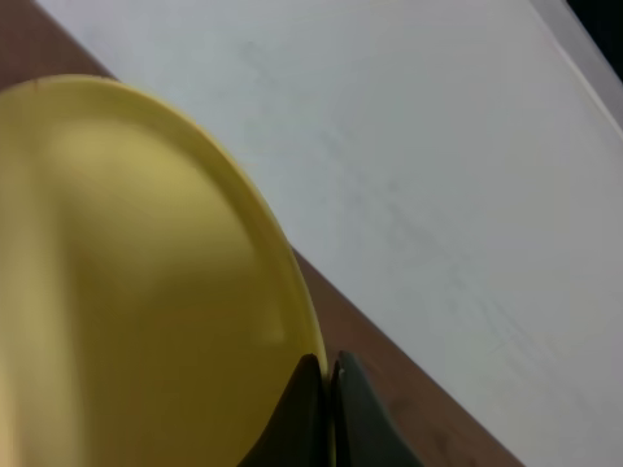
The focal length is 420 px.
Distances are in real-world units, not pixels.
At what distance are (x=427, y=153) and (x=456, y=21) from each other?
0.122m

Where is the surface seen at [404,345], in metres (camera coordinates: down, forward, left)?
(0.156, 0.584, -0.129)

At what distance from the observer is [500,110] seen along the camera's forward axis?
38.2cm

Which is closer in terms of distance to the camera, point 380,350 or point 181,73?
point 181,73

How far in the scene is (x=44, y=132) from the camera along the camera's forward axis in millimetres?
122

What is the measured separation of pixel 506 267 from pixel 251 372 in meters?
0.431

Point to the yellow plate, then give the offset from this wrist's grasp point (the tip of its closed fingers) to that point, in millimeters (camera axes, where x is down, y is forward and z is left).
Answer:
[87,286], offset (-19, 32, 68)

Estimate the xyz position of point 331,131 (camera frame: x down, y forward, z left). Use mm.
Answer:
(-106, 439, -21)

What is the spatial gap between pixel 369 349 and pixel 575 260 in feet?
0.861

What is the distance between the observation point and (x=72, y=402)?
12.9 centimetres

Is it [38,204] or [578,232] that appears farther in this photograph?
[578,232]

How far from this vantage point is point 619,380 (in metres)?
0.510

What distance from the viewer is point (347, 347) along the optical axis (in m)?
0.525

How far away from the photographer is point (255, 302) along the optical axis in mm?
109

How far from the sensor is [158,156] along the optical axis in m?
0.116

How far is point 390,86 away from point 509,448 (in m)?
0.579

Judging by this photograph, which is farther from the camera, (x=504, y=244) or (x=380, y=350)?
(x=380, y=350)

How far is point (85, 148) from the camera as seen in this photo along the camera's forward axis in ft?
0.397
